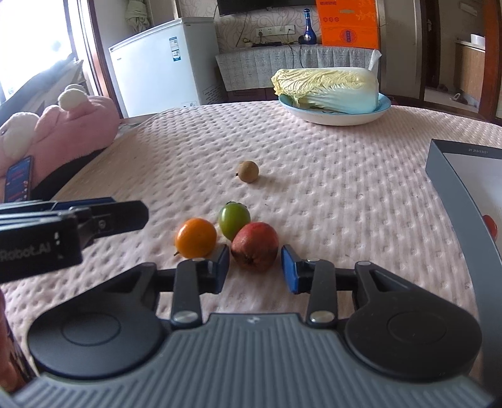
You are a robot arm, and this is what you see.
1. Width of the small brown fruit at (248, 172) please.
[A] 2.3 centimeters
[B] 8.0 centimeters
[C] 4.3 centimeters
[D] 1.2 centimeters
[A] 2.3 centimeters
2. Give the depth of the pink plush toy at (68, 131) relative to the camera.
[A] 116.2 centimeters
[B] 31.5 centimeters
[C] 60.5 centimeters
[B] 31.5 centimeters
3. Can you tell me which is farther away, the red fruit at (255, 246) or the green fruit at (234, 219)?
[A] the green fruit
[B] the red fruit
[A] the green fruit
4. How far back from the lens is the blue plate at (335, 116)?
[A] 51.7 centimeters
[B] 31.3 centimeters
[B] 31.3 centimeters
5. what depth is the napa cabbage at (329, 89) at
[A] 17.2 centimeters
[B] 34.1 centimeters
[B] 34.1 centimeters
